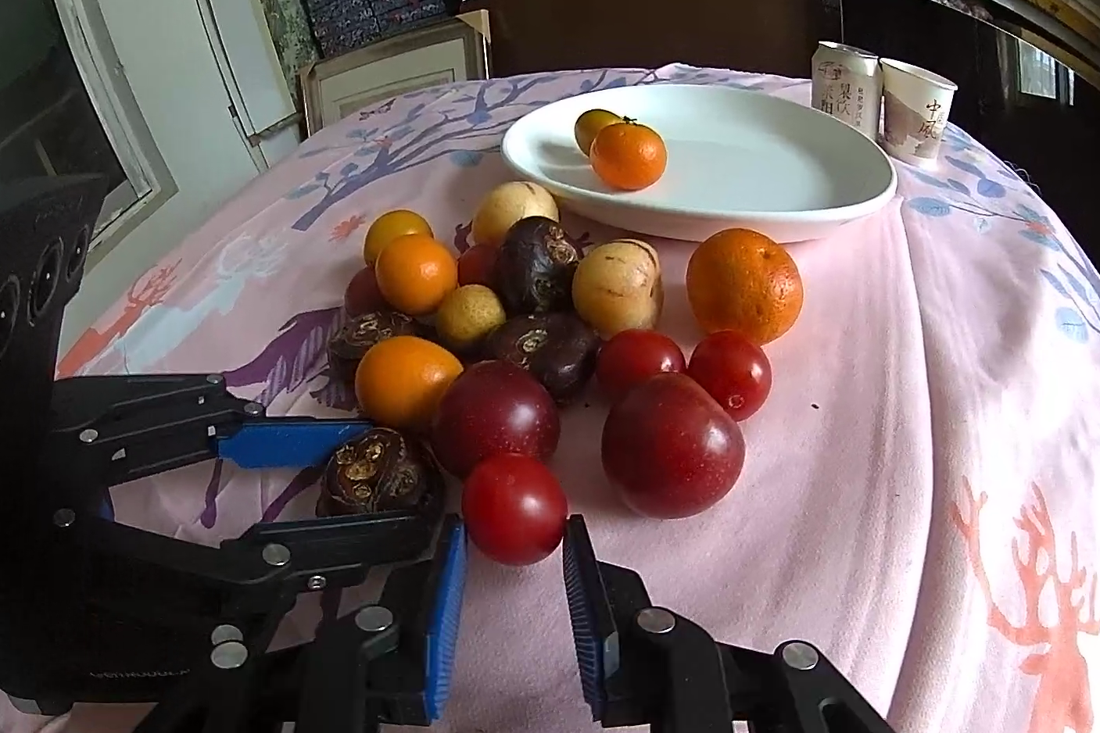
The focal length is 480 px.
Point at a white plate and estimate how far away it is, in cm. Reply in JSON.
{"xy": [773, 166], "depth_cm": 26.2}
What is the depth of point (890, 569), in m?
0.104
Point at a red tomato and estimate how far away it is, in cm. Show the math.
Pixel: (512, 497)
Endpoints: (514, 454), (514, 565)
Apparent span = 565 - 454 = 111 px
True span ≈ 2.8 cm
Distance = focal length · true span / apparent span = 480 · 2.8 / 111 = 12.1 cm
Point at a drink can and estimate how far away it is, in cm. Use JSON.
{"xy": [847, 88], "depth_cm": 24.8}
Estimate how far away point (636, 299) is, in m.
0.163
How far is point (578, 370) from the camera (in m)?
0.163
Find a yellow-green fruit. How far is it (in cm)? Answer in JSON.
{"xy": [469, 313], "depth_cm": 18.6}
